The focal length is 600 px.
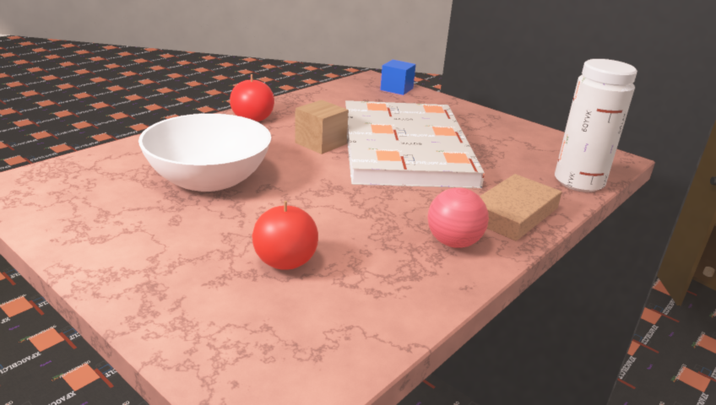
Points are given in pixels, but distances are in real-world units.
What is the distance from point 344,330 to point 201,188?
259 millimetres

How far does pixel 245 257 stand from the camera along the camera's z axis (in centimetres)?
57.2

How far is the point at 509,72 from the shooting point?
1.233m

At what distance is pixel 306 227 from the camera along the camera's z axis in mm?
536

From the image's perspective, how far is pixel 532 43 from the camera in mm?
1179

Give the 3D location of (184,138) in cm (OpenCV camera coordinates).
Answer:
(-21.2, -7.8, 73.3)

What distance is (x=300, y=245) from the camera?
20.89 inches

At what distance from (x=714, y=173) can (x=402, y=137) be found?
4.997 feet

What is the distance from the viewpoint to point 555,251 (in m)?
0.634

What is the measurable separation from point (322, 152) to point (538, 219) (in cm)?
28.9

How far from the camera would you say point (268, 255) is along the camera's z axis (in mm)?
532

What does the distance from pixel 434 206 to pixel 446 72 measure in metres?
0.810

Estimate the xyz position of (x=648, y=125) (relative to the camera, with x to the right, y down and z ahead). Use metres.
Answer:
(0.525, -0.140, 1.084)

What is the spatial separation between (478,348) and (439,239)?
1.042 m

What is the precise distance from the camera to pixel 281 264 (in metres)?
0.536

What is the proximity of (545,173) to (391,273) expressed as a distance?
0.319 metres

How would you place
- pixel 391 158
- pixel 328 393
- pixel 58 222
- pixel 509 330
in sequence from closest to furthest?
1. pixel 328 393
2. pixel 58 222
3. pixel 391 158
4. pixel 509 330

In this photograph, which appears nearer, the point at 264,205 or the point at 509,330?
the point at 264,205

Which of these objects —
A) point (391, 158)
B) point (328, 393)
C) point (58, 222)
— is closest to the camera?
point (328, 393)

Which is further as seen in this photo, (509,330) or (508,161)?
(509,330)

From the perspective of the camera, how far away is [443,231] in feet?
1.909

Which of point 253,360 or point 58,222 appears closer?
point 253,360

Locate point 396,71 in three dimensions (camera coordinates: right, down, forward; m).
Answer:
(0.064, -0.219, 1.000)
